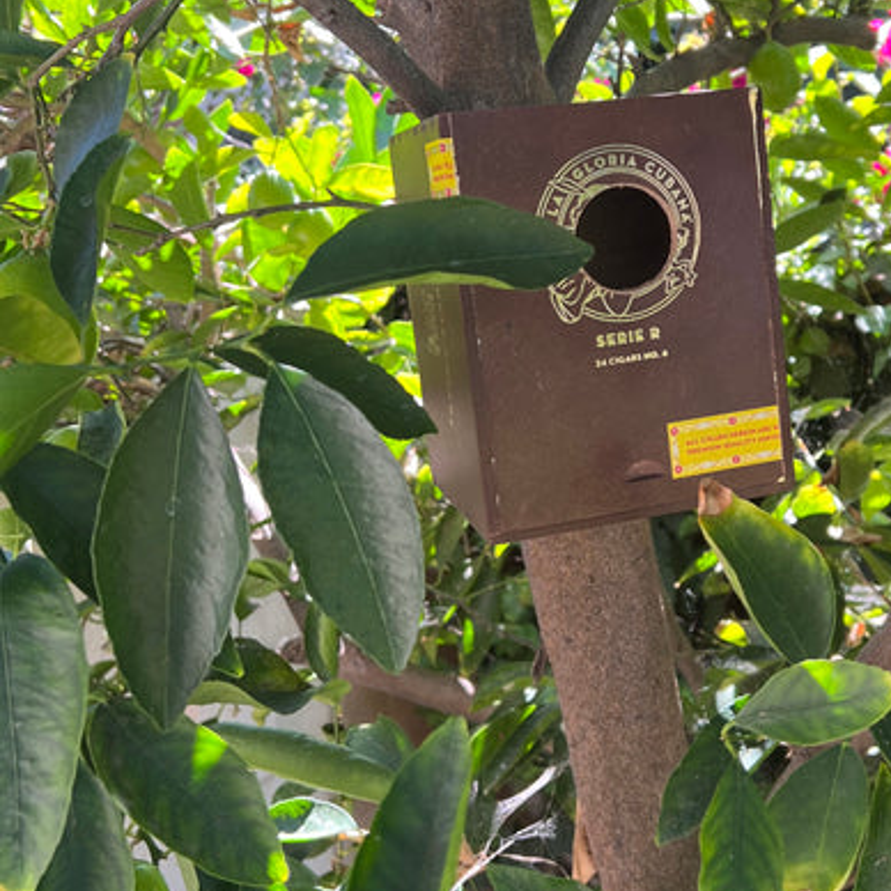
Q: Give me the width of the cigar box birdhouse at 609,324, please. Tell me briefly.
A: 16.4 cm, roughly.
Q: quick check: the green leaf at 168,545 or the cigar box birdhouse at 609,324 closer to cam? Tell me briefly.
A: Should be the green leaf.
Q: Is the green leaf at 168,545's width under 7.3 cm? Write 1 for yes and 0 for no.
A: 1
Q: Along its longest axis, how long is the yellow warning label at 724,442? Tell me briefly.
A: 5.1 cm end to end.
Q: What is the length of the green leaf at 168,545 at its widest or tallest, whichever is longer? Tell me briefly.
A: I make the green leaf at 168,545 about 12.0 cm.
